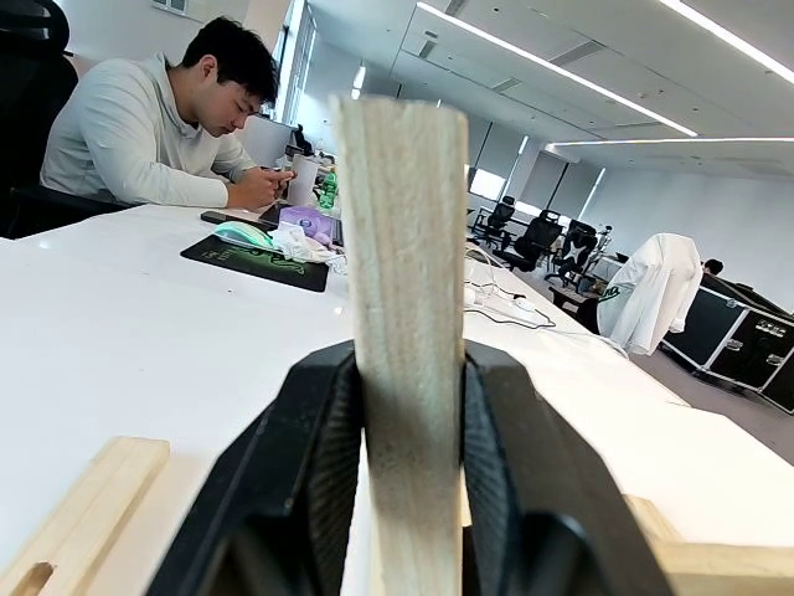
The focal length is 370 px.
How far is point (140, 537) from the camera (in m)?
0.22
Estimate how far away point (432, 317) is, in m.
0.08
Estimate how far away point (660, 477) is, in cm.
47.9
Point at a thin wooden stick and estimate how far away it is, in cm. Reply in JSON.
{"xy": [403, 149], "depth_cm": 6.9}
